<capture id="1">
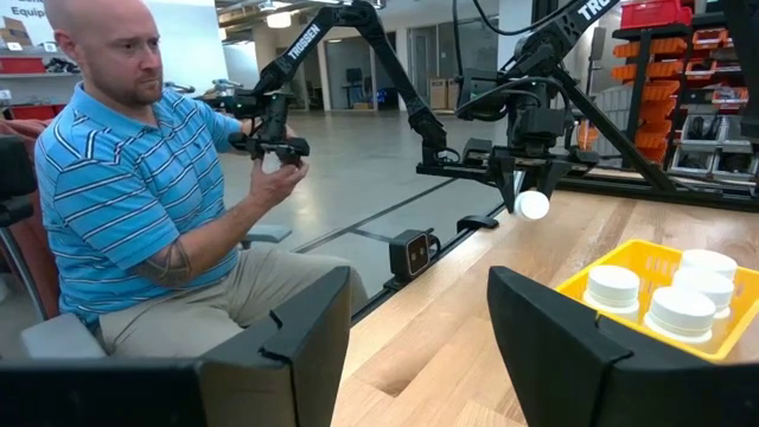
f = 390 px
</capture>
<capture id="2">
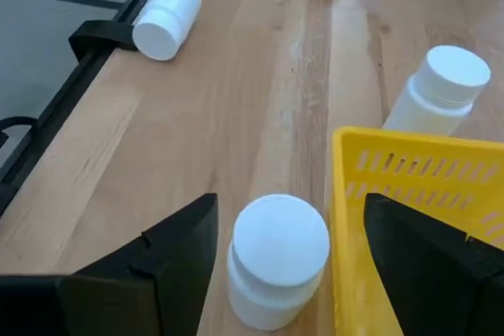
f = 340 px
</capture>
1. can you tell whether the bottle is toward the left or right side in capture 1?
Right
